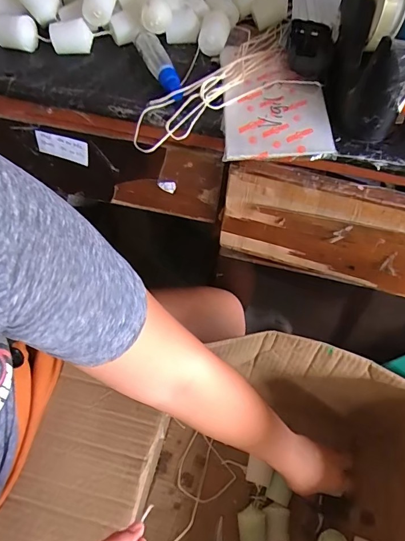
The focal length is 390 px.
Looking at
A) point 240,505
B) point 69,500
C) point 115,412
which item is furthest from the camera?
point 240,505

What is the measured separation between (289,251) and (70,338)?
12.87 inches

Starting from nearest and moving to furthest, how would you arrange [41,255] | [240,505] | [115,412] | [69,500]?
[41,255] → [69,500] → [115,412] → [240,505]

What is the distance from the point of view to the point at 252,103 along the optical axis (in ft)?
1.440

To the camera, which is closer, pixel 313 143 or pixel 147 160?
pixel 313 143

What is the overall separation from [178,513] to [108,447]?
0.178 meters

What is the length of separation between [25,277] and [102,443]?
291 millimetres

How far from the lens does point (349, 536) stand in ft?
1.729

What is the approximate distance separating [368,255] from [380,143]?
131 mm

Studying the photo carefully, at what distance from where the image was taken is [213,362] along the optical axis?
37.4 centimetres

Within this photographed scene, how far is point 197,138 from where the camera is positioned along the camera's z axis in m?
0.453

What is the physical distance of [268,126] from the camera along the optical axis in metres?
0.425

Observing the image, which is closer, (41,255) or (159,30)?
(41,255)

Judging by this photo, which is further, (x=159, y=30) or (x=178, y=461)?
(x=178, y=461)

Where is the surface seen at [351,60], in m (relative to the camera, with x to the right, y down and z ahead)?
(0.173, -0.243, 0.448)

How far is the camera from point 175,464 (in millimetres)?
559

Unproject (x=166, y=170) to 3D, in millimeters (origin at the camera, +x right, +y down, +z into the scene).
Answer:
(-46, -128, 494)

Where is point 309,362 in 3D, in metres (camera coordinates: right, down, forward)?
(0.151, 0.129, 0.546)

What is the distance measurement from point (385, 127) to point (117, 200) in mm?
347

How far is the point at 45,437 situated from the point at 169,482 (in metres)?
0.197

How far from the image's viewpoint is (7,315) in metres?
0.229

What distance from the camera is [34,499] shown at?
1.346ft

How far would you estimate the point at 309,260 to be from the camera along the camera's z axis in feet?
1.667
